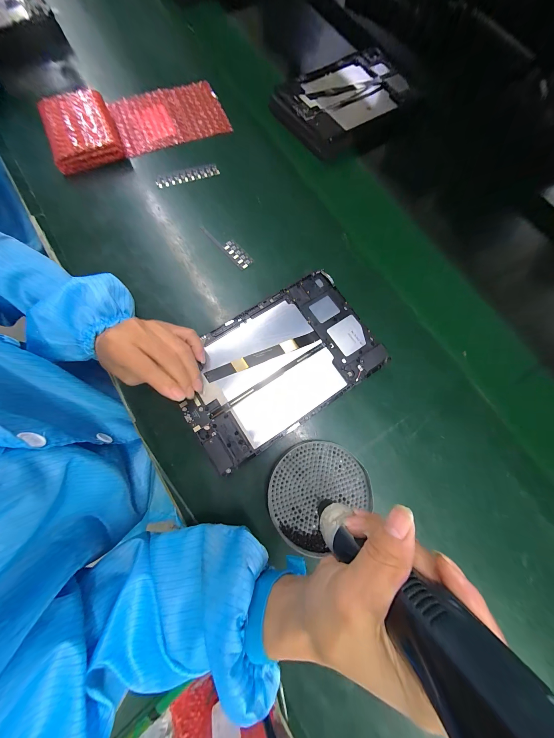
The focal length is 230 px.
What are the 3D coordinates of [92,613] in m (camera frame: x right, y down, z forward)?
(-0.164, 0.218, 0.209)

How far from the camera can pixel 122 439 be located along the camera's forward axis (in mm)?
339

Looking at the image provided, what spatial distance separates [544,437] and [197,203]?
60.5cm

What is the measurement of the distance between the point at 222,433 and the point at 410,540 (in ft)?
0.615

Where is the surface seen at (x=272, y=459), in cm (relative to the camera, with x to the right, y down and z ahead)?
(-0.6, 10.5, 27.3)

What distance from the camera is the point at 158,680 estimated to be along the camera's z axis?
206mm

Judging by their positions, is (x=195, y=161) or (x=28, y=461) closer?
(x=28, y=461)

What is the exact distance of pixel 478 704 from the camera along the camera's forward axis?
3.14 inches

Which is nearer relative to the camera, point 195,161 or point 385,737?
point 385,737

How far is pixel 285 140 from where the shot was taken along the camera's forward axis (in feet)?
1.317

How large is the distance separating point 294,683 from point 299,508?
0.529 feet

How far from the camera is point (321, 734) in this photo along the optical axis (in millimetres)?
222

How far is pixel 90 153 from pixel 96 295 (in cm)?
27.4

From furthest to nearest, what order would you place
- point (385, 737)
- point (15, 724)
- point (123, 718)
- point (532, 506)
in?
point (123, 718), point (532, 506), point (385, 737), point (15, 724)

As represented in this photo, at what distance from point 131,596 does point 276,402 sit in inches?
10.32

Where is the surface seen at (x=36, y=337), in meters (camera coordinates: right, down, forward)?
(-0.262, -0.034, 0.255)

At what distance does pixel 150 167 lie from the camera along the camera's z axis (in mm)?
367

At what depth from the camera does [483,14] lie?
0.605 metres

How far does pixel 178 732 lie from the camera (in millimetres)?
373

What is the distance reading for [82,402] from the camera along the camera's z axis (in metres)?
0.289

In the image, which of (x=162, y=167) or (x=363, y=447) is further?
(x=162, y=167)

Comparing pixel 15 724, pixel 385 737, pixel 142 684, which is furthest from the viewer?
pixel 385 737

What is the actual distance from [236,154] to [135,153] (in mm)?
160
